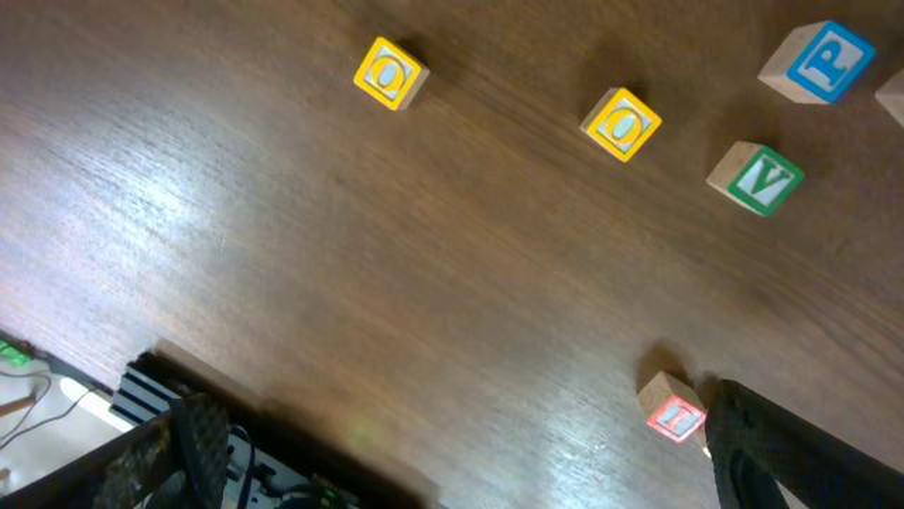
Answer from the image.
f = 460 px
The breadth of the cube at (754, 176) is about 3.9 cm.
